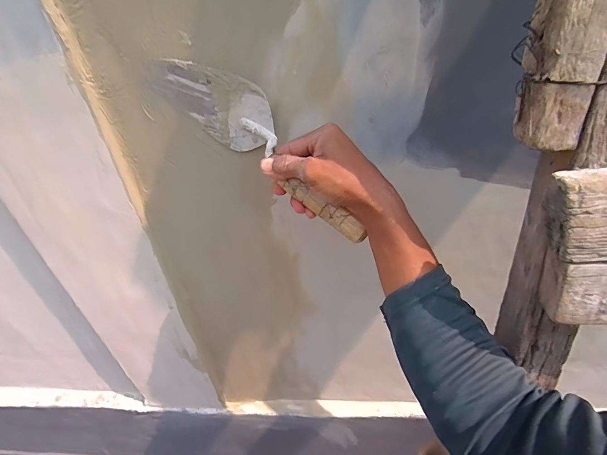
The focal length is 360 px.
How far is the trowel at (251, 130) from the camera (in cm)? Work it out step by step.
Opposite edges: (148, 71), (367, 234)
Physical size ≈ 31.2 cm
Apparent size = √((367 − 148)² + (234 − 71)²) = 273 px
Distance from the camera = focal length × physical size / apparent size = 360 × 31.2 / 273 = 41.1 cm
